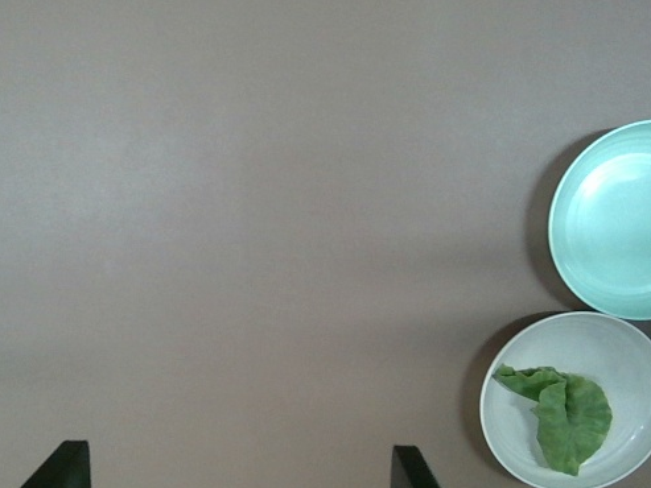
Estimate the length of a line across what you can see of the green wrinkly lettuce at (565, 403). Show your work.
Actual span ≈ 6.9 cm
Opposite edges: (538, 420), (597, 385)
Span in pixels = √((597 - 538)² + (420 - 385)²) = 69 px
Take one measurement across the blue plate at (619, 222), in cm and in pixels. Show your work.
Actual span ≈ 18.9 cm
Opposite edges: (620, 127), (620, 317)
Span in pixels = 317 - 127 = 190 px
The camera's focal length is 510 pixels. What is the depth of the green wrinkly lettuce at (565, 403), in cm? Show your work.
Depth = focal length × actual span / span in pixels = 510 × 6.9 / 69 = 51.0 cm
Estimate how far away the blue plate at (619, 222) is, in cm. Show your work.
Depth = focal length × actual span / span in pixels = 510 × 18.9 / 190 = 50.7 cm
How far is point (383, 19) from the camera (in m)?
0.504
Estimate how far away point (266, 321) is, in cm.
54.6
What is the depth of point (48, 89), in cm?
51.8
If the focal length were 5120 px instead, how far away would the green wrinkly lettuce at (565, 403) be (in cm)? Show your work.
Depth = focal length × actual span / span in pixels = 5120 × 6.9 / 69 = 512.0 cm
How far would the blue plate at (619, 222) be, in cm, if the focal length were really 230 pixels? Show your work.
Depth = focal length × actual span / span in pixels = 230 × 18.9 / 190 = 22.9 cm
